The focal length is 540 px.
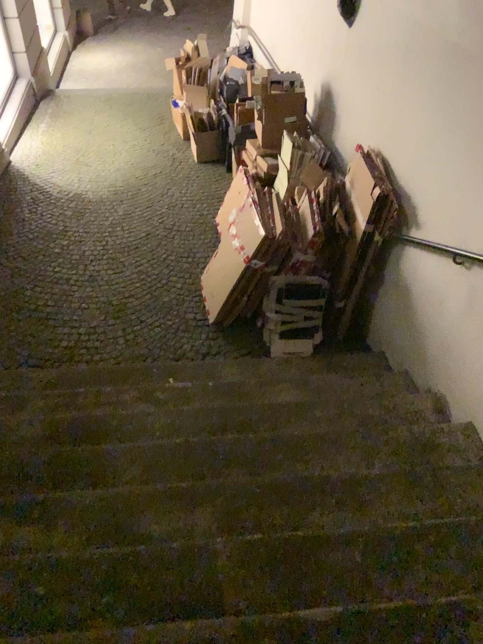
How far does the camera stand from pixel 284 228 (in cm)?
364

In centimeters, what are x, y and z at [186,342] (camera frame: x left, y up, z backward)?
(40, -20, -390)

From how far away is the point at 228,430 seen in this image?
2705mm

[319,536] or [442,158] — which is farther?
[442,158]

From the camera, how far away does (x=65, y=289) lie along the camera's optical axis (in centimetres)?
428

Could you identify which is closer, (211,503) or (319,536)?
(319,536)

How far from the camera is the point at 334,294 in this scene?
3811mm

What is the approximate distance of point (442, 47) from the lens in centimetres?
261

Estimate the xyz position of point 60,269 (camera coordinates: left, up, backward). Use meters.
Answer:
(1.50, 0.38, -4.47)

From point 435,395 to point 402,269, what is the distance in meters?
0.80

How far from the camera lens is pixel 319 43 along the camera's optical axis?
171 inches

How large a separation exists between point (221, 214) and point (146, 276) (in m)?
0.85

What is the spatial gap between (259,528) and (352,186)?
89.9 inches

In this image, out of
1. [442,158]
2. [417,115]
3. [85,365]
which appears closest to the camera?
[442,158]

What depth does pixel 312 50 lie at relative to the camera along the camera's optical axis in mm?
4520

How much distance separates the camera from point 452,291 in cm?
266

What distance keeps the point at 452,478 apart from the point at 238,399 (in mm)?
1213

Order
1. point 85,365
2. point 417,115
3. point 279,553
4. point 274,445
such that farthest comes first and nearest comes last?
point 85,365, point 417,115, point 274,445, point 279,553

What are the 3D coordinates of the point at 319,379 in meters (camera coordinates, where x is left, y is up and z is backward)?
(-0.48, -0.40, -3.28)

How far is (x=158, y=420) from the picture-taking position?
9.27 feet

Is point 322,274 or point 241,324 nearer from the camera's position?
point 322,274

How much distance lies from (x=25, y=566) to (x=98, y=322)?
2.39 metres

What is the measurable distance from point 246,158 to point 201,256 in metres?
1.04
